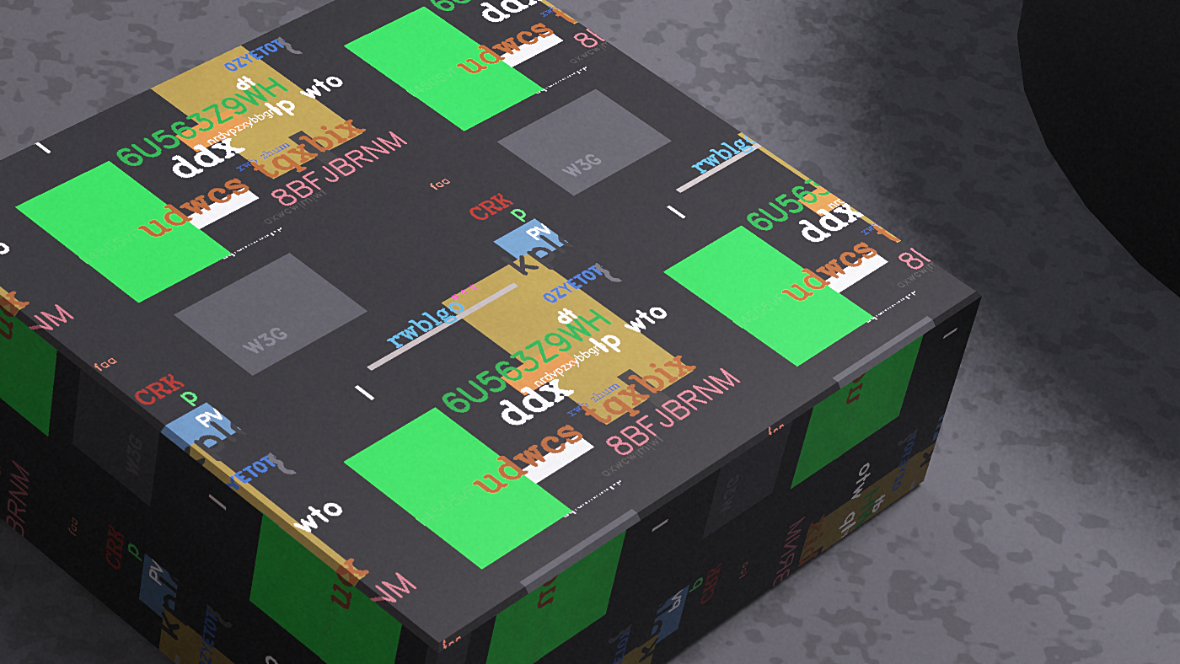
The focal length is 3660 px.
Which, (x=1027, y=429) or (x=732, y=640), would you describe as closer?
(x=732, y=640)

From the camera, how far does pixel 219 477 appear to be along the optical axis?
49.8 centimetres

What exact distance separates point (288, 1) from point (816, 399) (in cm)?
16.4

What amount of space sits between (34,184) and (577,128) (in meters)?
0.09

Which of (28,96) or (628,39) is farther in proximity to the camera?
(628,39)

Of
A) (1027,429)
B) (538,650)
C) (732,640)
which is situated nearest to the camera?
(538,650)

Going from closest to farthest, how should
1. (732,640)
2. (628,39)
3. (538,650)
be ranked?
1. (538,650)
2. (732,640)
3. (628,39)

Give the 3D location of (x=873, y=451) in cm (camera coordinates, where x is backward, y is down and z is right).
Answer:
(-55.9, 1.8, 4.3)

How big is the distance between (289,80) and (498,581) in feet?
0.36

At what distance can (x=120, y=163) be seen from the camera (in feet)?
1.79

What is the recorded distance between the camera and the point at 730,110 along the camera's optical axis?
25.61 inches

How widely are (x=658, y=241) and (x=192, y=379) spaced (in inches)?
3.17

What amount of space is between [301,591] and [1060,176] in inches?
8.22

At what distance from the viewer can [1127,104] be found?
2.065 ft

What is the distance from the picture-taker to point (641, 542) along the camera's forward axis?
0.51m

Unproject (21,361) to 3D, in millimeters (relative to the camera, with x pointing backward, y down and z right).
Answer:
(-520, 4, -81)

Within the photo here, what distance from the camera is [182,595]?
51.6 cm

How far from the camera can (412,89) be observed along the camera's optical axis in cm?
57.1

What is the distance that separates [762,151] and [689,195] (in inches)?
0.72

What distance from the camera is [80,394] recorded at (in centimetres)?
51.3

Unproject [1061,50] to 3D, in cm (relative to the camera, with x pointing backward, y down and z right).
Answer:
(-65.1, -5.0, 8.4)

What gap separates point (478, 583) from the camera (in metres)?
0.49
